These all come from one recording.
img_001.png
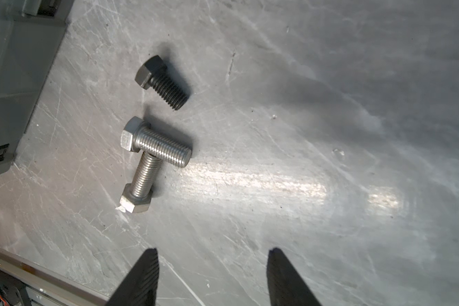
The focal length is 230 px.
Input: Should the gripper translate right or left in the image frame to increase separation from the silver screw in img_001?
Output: right
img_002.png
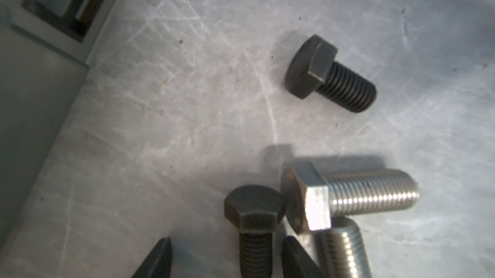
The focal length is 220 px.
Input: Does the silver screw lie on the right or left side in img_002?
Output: right
